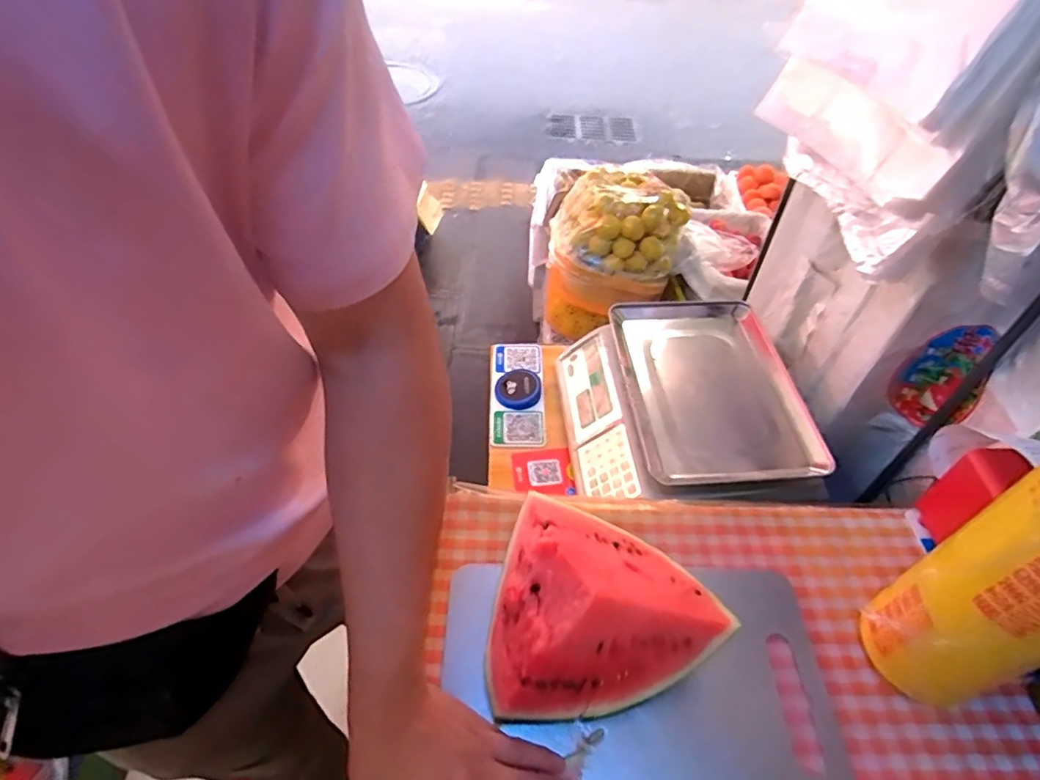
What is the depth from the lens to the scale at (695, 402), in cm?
81.5
